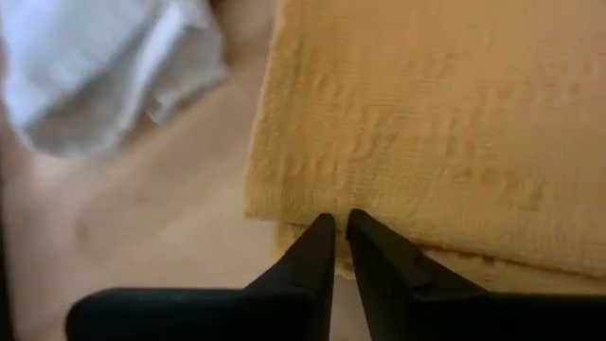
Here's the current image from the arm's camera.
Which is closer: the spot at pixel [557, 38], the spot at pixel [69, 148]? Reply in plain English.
Depth-wise, of the spot at pixel [557, 38] and the spot at pixel [69, 148], the nearer is the spot at pixel [557, 38].
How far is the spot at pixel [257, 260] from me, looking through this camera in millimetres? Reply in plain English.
The camera sees the spot at pixel [257, 260] at a depth of 119 mm.
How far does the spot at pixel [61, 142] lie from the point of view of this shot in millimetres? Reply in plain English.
In this image, the depth of the spot at pixel [61, 142] is roughly 158 mm.
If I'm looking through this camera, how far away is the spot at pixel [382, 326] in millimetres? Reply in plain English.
The spot at pixel [382, 326] sits 72 mm from the camera.
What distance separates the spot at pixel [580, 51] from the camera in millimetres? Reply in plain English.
The estimated depth of the spot at pixel [580, 51] from the camera is 96 mm.
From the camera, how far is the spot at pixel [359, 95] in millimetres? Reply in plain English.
The depth at the spot at pixel [359, 95] is 114 mm.
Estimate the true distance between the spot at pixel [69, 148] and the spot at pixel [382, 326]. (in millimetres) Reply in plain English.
Taking depth into account, the spot at pixel [69, 148] and the spot at pixel [382, 326] are 176 mm apart.
